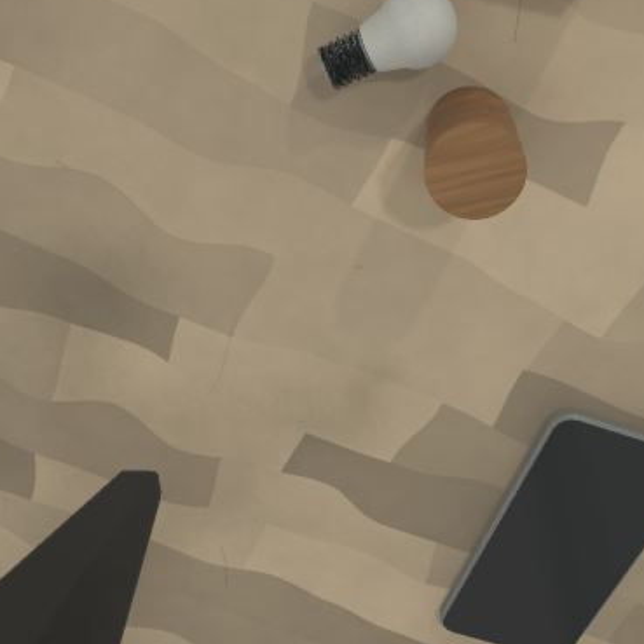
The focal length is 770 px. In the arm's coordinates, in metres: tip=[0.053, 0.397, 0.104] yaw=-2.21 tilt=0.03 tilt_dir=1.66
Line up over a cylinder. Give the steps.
Cylinder: pixel (473, 154)
Spot straight below the gripper: (466, 133)
Offset right in the picture ≈ 0.003 m
Offset up in the picture ≈ -0.007 m
Picture right, in the arm's axes = (cos(yaw), sin(yaw)) = (cos(-2.21), sin(-2.21)) = (-0.597, -0.803)
Picture up, in the arm's axes = (-sin(yaw), cos(yaw)) = (0.803, -0.597)
Move = offset right × picture right + offset up × picture up = 0.003 × (-0.597, -0.803) + (-0.007) × (0.803, -0.597) = (-0.007, 0.002) m
Goal = tip + move = (0.053, 0.397) + (-0.007, 0.002) = (0.046, 0.399) m
Distance to move = √((-0.007)² + 0.002²) = 0.007 m
Already lined up (within 0.02 m)? 0.007 < 0.02, so yes
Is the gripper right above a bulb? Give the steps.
Bulb: pixel (393, 37)
Spot straight below the gripper: (466, 133)
Offset right in the picture ≈ -0.025 m
Offset up in the picture ≈ 0.025 m
Picture right, in the arm's axes = (cos(yaw), sin(yaw)) = (cos(-2.21), sin(-2.21)) = (-0.597, -0.803)
Picture up, in the arm's axes = (-sin(yaw), cos(yaw)) = (0.803, -0.597)
Move = offset right × picture right + offset up × picture up = -0.025 × (-0.597, -0.803) + 0.025 × (0.803, -0.597) = (0.035, 0.005) m
Goal = tip + move = (0.053, 0.397) + (0.035, 0.005) = (0.088, 0.402) m
Distance to move = √(0.035² + 0.005²) = 0.035 m
Lined up (within 0.02 m)? 0.035 ≥ 0.02, so no
